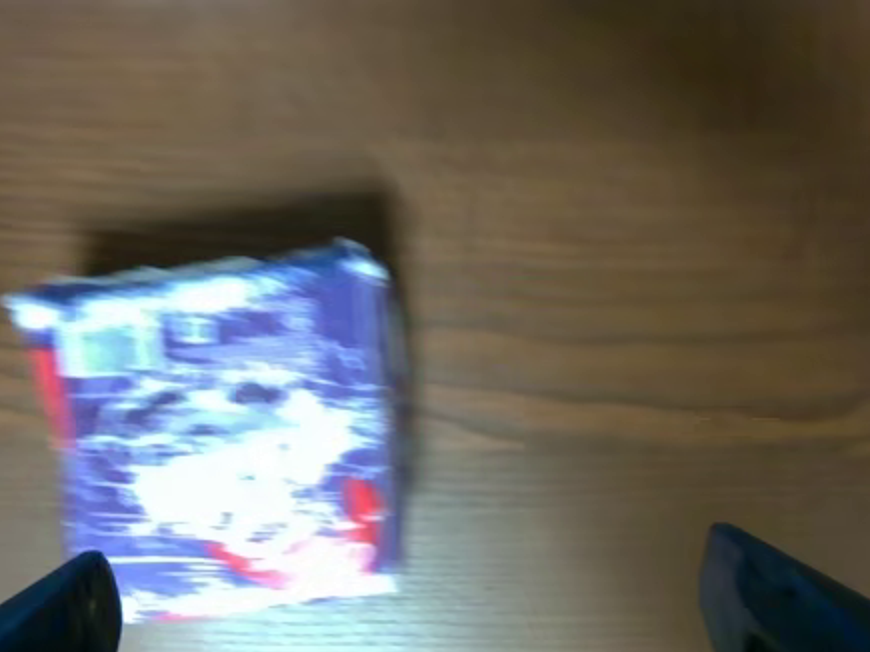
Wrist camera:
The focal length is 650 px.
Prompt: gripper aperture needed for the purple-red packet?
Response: ~11.5 centimeters

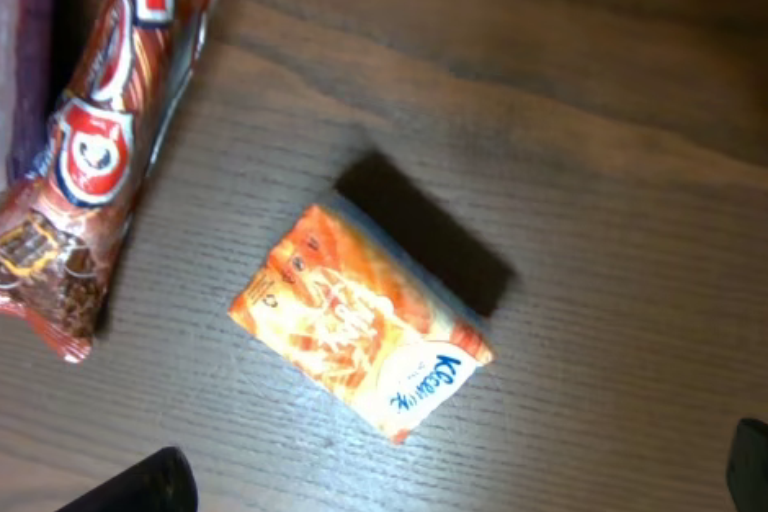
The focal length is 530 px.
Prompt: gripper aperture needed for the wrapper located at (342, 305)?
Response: ~7.1 centimeters

